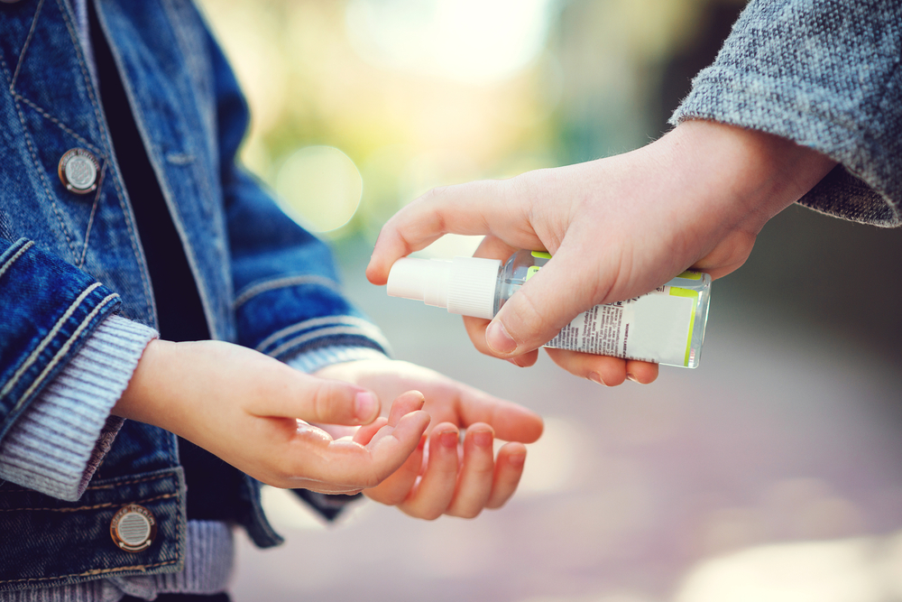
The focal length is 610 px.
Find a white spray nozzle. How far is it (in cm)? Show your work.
Location: (447, 283)
Opposite edges: (389, 276), (494, 289)
Apparent size = √((494 - 389)² + (289 - 276)²) = 106 px
True size ≈ 4.2 cm
Depth = focal length · true size / apparent size = 610 · 4.2 / 106 = 24.2 cm
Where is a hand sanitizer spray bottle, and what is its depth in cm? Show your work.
Location: (591, 329)
Opposite edges: (391, 273), (702, 332)
Apparent size = √((702 - 391)² + (332 - 273)²) = 317 px
True size ≈ 11.5 cm
Depth = focal length · true size / apparent size = 610 · 11.5 / 317 = 22.1 cm
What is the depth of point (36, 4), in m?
0.212
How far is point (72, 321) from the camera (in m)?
0.173
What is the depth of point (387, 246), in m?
0.241
